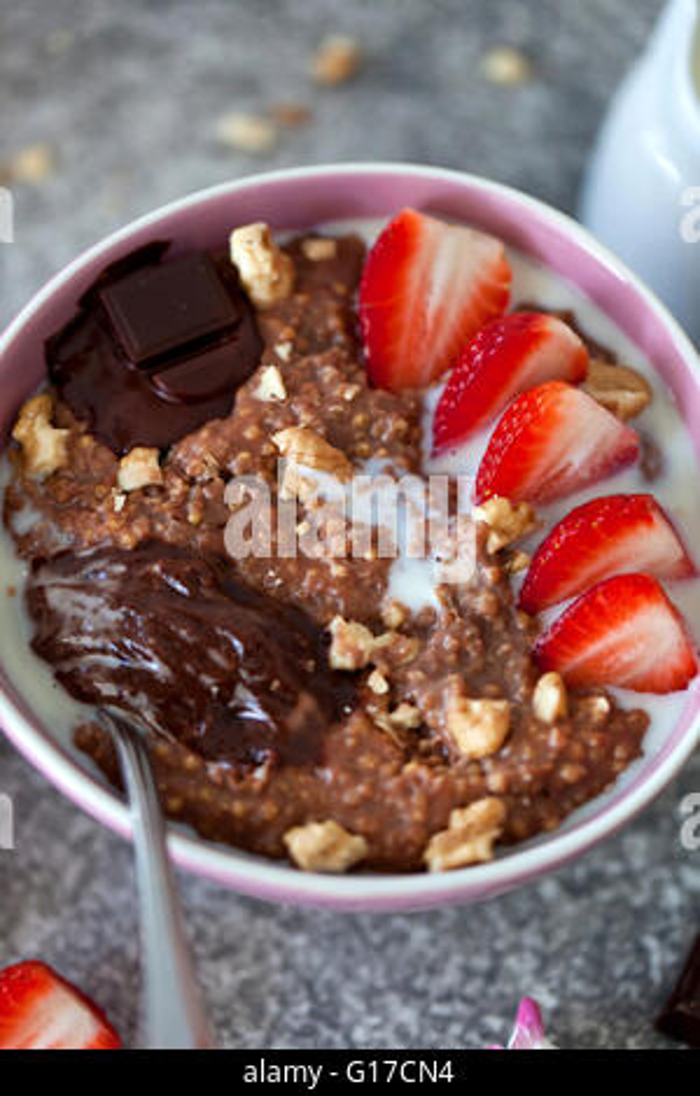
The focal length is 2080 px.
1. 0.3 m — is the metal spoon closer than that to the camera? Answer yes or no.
no
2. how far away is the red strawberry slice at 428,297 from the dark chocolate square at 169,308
0.053 m
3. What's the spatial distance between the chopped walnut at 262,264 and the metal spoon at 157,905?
0.130 m
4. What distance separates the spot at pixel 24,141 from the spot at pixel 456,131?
0.107 m
